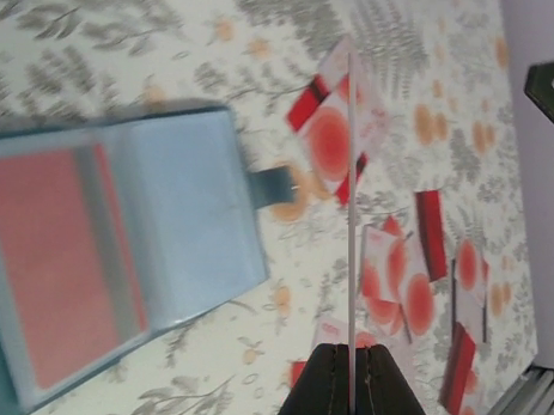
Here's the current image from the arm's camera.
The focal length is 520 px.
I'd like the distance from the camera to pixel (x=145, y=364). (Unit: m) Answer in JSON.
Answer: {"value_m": 0.254}
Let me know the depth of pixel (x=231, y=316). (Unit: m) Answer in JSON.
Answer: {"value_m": 0.295}
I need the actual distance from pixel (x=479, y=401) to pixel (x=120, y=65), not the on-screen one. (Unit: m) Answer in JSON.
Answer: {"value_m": 0.489}
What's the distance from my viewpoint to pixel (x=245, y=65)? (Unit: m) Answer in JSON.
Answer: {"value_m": 0.314}
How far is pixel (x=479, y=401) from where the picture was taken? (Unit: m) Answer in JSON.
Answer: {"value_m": 0.536}
